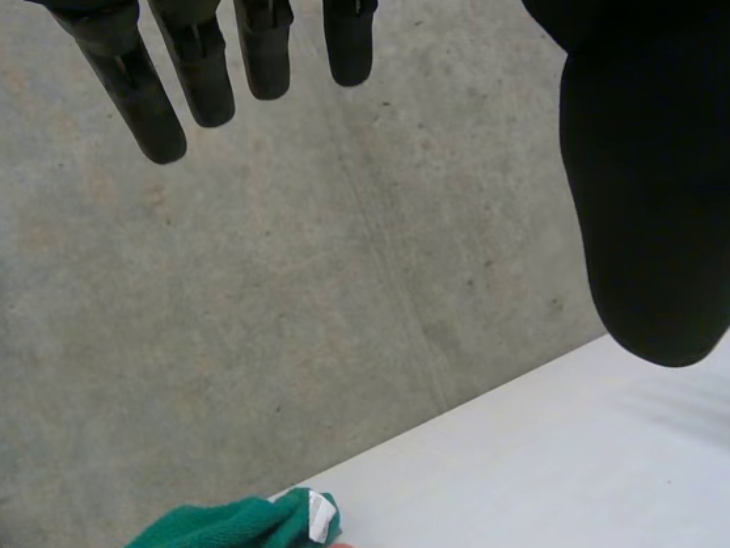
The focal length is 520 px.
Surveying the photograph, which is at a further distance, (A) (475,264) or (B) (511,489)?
(A) (475,264)

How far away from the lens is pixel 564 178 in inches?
29.75

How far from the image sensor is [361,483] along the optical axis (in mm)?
597

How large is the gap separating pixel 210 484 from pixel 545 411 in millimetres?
424

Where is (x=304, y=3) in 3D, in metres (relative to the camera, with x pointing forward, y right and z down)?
(0.676, -0.080, -0.358)

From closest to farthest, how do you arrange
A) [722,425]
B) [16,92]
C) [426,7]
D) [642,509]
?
[642,509], [722,425], [16,92], [426,7]

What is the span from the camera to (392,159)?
70.1cm

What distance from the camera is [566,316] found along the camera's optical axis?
75.6 centimetres

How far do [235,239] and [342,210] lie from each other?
0.145 metres

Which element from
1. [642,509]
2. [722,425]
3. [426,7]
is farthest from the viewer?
[426,7]

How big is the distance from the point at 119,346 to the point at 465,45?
2.012 feet

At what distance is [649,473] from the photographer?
1.351 feet

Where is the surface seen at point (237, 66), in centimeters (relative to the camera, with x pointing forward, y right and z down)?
(65.8, -16.3, -26.7)

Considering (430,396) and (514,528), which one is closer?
(514,528)

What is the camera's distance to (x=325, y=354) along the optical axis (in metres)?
0.682

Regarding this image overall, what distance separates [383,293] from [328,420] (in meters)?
0.184

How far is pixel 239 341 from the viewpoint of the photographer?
658 millimetres

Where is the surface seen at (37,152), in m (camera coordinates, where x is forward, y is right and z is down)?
(0.610, -0.392, -0.145)

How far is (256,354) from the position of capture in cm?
66.3

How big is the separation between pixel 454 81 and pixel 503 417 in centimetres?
45.6

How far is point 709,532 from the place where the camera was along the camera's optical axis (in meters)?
0.332

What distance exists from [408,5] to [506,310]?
44.6 centimetres

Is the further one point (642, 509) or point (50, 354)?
point (50, 354)
